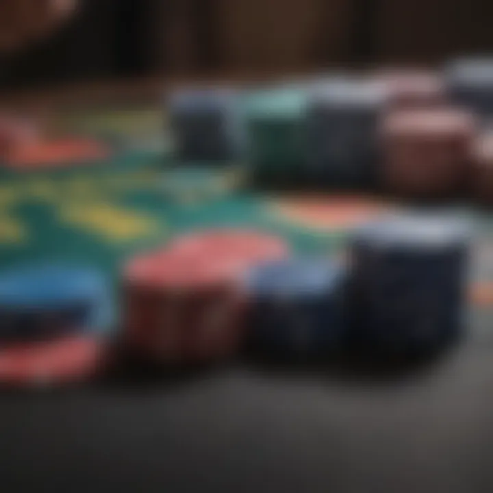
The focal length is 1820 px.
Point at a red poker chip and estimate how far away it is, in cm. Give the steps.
Pixel: (230, 248)
Endpoints: (170, 247), (287, 250)
Span in pixels = sqrt((287 - 170)^2 + (250 - 247)^2) = 117 px
Real span: about 4.0 cm
Distance = focal length * real span / span in pixels = 1820 * 4.0 / 117 = 62.2 cm
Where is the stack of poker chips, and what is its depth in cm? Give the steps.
Pixel: (193, 296)
Endpoints: (131, 350), (263, 234)
Span in pixels = sqrt((263 - 131)^2 + (350 - 234)^2) = 176 px
Real span: about 5.2 cm
Distance = focal length * real span / span in pixels = 1820 * 5.2 / 176 = 53.8 cm
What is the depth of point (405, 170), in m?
0.697
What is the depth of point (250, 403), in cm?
51.2
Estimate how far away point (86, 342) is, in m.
0.546
